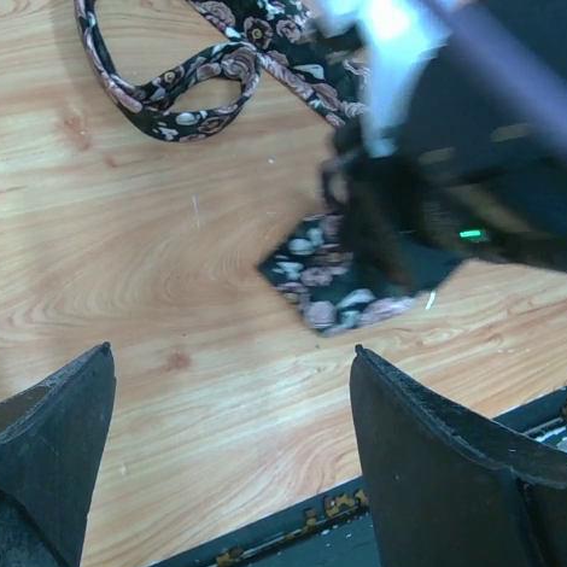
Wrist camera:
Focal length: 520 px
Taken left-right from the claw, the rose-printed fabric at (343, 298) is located 75 millimeters right.
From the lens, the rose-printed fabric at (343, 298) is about 363 millimeters away.
